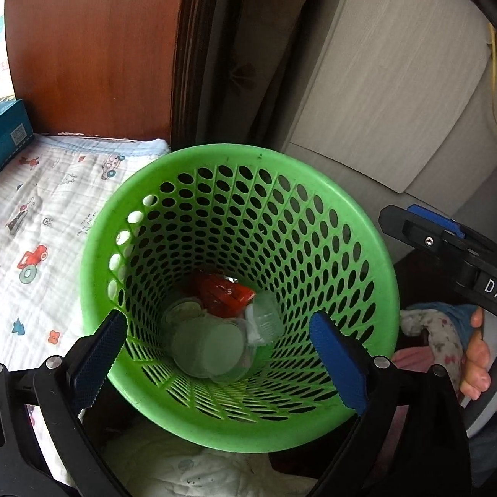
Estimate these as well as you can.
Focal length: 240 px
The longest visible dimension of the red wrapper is ninety-four millimetres.
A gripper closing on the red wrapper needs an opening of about sixty millimetres.
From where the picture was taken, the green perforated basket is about two hundred thirty-four millimetres away.
